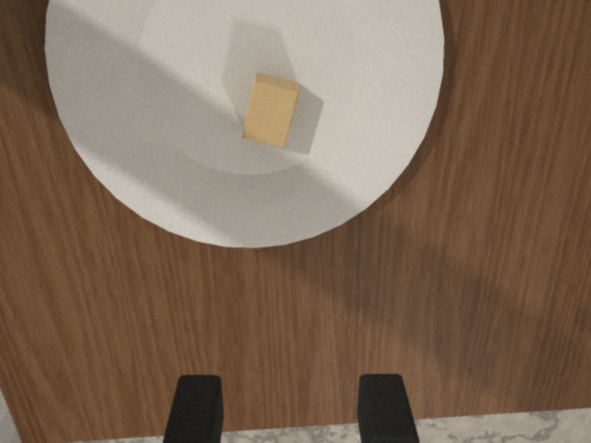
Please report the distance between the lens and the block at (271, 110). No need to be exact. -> The camera is 12 in from the block at (271, 110).
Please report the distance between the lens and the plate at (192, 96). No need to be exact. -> The camera is 13 in from the plate at (192, 96).
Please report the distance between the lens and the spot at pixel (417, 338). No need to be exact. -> The camera is 17 in from the spot at pixel (417, 338).
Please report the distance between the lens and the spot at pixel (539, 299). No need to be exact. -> The camera is 16 in from the spot at pixel (539, 299).
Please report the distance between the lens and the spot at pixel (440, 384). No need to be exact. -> The camera is 18 in from the spot at pixel (440, 384).
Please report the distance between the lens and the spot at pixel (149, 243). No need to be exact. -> The camera is 15 in from the spot at pixel (149, 243).
